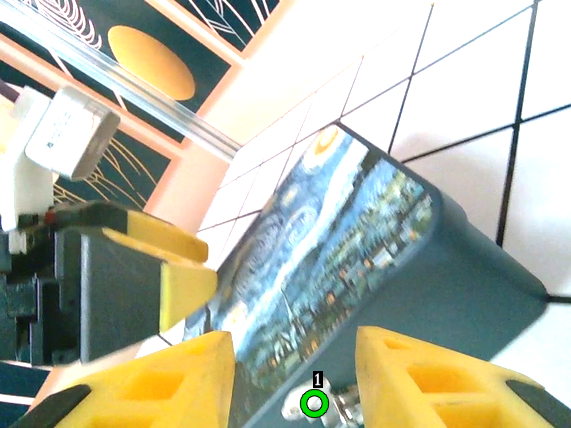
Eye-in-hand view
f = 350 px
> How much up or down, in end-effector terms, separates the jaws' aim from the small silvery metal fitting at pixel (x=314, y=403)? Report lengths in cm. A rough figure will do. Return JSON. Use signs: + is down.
{"down_cm": 5}
